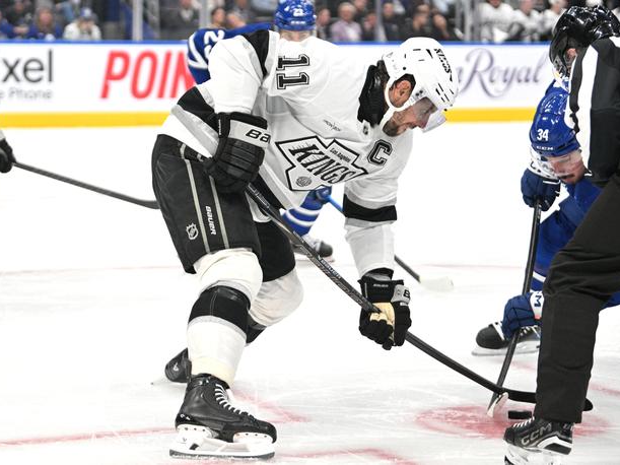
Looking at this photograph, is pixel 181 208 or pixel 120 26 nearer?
pixel 181 208

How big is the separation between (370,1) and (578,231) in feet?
45.1

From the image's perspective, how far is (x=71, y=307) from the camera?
6383mm

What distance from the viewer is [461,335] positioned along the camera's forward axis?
6020 mm

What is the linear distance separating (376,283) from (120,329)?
168cm

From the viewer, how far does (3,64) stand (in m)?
13.9

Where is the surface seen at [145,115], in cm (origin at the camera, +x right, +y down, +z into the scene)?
(-130, -93, 1485)

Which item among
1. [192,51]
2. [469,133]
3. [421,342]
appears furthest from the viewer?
[469,133]

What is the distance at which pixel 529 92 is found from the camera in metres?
16.7

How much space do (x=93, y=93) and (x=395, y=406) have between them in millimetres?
10093

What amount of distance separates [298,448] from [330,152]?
673 millimetres

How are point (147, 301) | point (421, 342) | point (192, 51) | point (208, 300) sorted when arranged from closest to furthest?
point (208, 300)
point (421, 342)
point (147, 301)
point (192, 51)

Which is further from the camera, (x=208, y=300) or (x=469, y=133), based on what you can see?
(x=469, y=133)

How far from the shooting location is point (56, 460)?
390 cm

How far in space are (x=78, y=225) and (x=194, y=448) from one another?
522 centimetres

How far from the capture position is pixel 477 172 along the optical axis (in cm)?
1200

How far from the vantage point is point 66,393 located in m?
4.76

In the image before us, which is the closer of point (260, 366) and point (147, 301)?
point (260, 366)

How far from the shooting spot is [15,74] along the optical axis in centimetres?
1400

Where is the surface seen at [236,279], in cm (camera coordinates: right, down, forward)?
(-15, 10, 385)

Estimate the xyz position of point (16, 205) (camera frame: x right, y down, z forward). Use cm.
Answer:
(-151, -14, 966)

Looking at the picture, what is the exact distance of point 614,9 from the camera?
19.4 meters

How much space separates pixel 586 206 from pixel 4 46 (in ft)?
30.6
